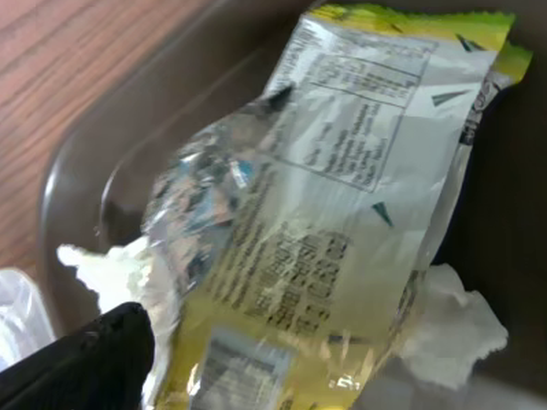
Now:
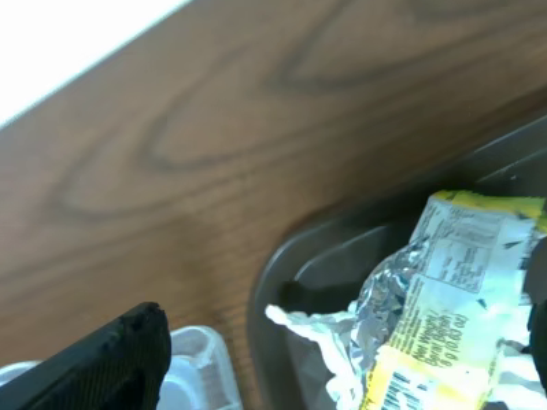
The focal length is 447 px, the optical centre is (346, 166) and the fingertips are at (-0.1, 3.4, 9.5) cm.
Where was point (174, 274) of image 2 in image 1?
out of view
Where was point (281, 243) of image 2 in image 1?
[66, 137]
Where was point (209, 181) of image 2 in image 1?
out of view
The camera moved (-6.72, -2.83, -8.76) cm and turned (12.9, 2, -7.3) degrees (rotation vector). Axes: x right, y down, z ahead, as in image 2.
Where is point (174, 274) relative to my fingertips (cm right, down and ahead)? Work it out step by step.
In image 1: out of view, so can't triangulate
Depth by eye ≈ 27.0 cm
Right of the camera = (x − centre x) × depth ÷ focal length = (174 − 346) × 27.0 ÷ 447 = -10.4 cm
Down from the camera = (y − centre y) × depth ÷ focal length = (274 − 166) × 27.0 ÷ 447 = 6.5 cm
Offset = (right, down, depth) − fingertips = (-10.4, 6.5, 27.0) − (-0.1, 3.4, 9.5) = (-10.3, 3.1, 17.5) cm
Between the fingers? no
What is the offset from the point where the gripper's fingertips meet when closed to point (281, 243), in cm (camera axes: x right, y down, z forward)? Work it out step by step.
In image 1: (66, 137)
Lens distortion: small
Without the rotation = (66, 137) rotated by (-12.9, -2, 7.3) degrees = (43, 201)
Parallax in x = 43 − 281 = -238 px
Pixels from centre = 43 − 346 = -303 px
Depth = (focal length × move right − pixels from centre × move ahead) ÷ parallax = (447 × (-6.72) − (-303) × (-8.76)) ÷ (-238) = (-3003.84 − 2654.28) ÷ (-238) = -5658.12 ÷ (-238) = 23.8 cm
Right of the camera = (x − centre x) × depth ÷ focal length = (281 − 346) × 23.8 ÷ 447 = -3.5 cm
Down from the camera = (y − centre y) × depth ÷ focal length = (243 − 166) × 23.8 ÷ 447 = 4.1 cm
Offset = (right, down, depth) − fingertips = (-3.5, 4.1, 23.8) − (-0.1, 3.4, 9.5) = (-3.4, 0.7, 14.3) cm
Between the fingers? no
